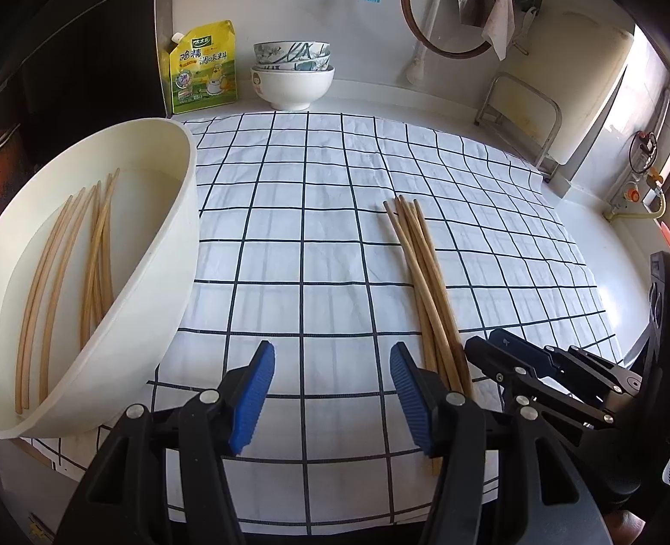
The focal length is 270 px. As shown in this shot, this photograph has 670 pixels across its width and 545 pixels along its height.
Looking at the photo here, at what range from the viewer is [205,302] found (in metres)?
0.16

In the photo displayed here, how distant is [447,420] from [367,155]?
29.9cm

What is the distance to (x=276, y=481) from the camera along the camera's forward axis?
105 millimetres

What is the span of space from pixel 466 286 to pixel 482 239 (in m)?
0.07

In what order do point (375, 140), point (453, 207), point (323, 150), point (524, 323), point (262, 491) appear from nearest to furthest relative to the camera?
1. point (262, 491)
2. point (524, 323)
3. point (453, 207)
4. point (323, 150)
5. point (375, 140)

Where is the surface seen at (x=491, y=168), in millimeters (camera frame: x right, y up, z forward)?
(250, 167, 343)

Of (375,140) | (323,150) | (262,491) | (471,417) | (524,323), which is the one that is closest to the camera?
(471,417)

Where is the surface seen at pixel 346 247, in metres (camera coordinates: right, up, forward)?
(0.009, 0.020, 0.206)

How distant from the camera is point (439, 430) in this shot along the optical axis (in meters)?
0.07

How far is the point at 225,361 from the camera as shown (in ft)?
0.47

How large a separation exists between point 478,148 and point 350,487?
44.7 centimetres

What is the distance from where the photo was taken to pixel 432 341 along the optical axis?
0.17 metres

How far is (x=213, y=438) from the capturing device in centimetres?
5.7

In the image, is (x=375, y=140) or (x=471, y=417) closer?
(x=471, y=417)

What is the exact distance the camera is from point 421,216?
238 mm

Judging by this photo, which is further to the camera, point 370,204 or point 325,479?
point 370,204

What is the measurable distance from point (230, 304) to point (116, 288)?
8.5 centimetres

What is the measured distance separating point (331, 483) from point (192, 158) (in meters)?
0.20

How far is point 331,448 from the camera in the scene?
122 mm

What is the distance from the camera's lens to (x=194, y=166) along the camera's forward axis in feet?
0.40

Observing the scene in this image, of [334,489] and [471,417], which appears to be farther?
[334,489]

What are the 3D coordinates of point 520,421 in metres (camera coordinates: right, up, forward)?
(0.059, -0.046, 0.057)

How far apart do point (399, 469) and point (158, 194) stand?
27.3cm
